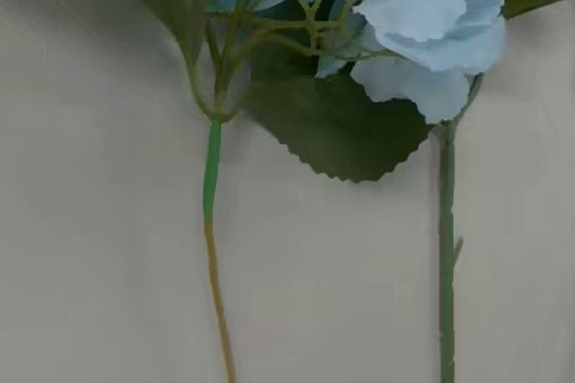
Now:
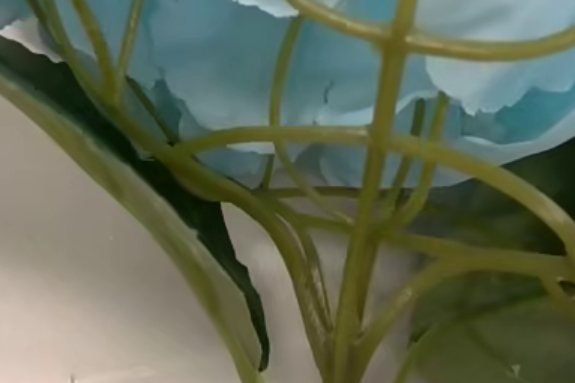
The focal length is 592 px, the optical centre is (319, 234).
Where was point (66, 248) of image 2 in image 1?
[82, 38]
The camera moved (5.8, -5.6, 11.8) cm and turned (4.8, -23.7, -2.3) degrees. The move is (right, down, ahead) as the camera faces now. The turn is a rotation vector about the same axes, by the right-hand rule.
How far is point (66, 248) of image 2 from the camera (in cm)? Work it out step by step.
Match in image 1: (82, 38)
Lens distortion: small
Without the rotation = (82, 38) rotated by (-4.8, 23.7, 2.3) degrees = (347, 100)
Disparity in x = 347 - 66 = 281 px
Pixels from centre = 347 - 319 = 28 px
Depth = (focal length × move right - pixels from centre × move ahead) / disparity = (592 × 5.8 - 28 × 11.8) / 281 = (3433.6 - 330.4) / 281 = 3103.2 / 281 = 11.0 cm
